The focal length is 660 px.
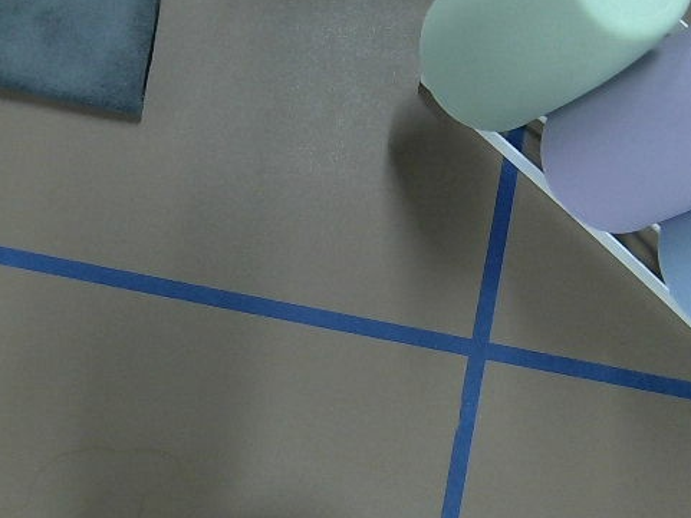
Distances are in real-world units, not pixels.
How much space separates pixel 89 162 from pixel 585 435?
0.318 meters

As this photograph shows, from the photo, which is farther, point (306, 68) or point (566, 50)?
point (306, 68)

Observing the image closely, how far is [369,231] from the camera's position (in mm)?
380

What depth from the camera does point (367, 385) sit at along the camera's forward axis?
36.9 centimetres

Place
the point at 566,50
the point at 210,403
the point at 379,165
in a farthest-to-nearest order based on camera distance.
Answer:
the point at 379,165
the point at 210,403
the point at 566,50

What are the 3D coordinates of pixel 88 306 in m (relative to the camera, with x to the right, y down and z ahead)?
(-0.142, 0.026, 0.360)

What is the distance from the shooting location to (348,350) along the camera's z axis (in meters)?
0.370

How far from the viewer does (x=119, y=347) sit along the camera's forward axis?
35.9 cm

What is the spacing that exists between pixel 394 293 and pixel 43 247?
197 millimetres

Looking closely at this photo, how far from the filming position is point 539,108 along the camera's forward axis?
0.989 feet

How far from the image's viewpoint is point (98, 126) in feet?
1.226

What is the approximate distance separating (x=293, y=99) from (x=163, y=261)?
12.0 centimetres

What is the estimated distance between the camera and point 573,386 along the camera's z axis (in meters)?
0.379

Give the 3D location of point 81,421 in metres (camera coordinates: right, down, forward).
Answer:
(-0.144, 0.088, 0.352)

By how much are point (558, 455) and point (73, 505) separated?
267 mm

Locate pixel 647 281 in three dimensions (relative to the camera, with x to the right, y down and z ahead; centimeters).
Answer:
(17.2, 1.3, 38.8)

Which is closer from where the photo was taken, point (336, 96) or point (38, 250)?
point (38, 250)

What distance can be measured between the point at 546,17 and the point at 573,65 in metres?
0.022

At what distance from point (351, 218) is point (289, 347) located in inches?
3.20

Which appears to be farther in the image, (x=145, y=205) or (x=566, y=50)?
(x=145, y=205)

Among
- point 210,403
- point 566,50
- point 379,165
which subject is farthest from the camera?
point 379,165

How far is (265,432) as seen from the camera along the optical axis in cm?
36.0

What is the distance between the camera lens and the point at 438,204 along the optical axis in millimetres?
386
